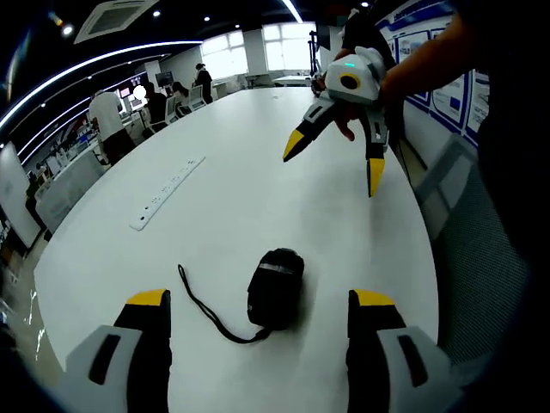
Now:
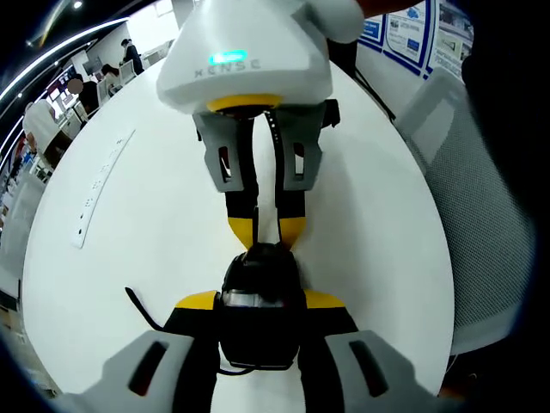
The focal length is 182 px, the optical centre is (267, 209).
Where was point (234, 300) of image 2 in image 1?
[266, 267]
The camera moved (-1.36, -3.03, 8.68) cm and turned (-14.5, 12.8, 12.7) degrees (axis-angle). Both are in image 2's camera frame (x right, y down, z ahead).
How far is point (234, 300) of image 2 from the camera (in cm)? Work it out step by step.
In image 1: (266, 267)
Lens distortion: too large to triangulate
Depth ≈ 8.0 cm
